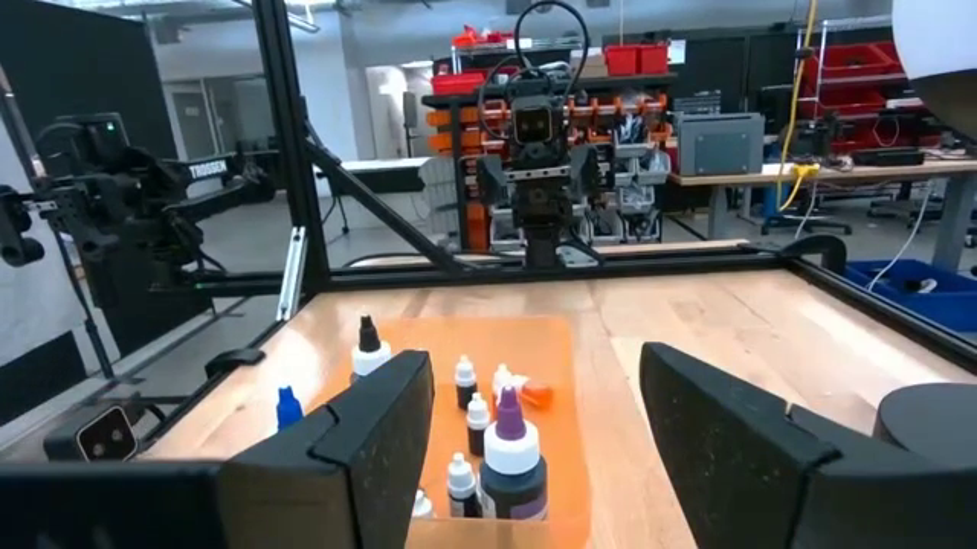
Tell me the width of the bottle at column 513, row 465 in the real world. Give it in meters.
0.026
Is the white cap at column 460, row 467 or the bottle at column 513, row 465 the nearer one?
bottle
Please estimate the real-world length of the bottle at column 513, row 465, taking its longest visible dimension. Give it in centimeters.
6.4
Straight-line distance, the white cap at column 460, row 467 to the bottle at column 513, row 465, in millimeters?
78
